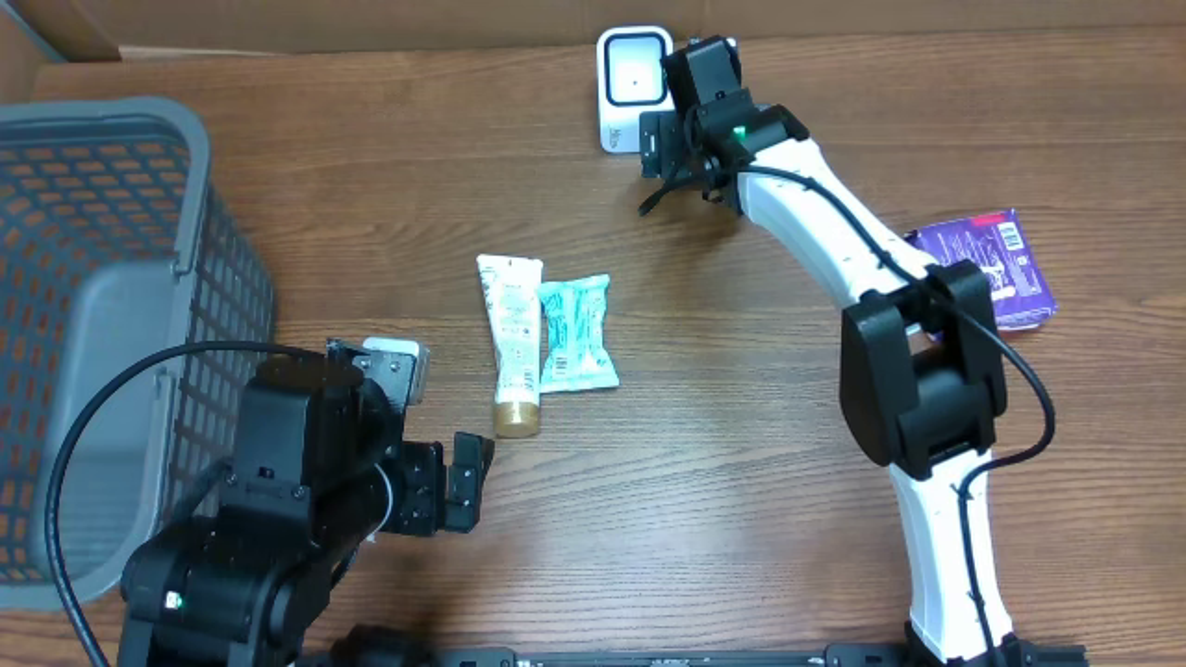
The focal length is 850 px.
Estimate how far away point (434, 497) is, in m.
0.56
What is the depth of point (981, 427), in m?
0.57
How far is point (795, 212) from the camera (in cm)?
61.9
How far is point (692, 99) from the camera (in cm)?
74.4
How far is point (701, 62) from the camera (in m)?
0.72
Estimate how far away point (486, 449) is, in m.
0.64
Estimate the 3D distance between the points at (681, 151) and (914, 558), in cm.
44.4
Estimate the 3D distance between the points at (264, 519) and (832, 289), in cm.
39.8
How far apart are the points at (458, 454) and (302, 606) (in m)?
0.18
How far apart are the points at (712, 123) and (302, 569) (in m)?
0.50
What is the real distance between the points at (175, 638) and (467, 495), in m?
0.22
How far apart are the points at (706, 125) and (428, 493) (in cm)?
39.2
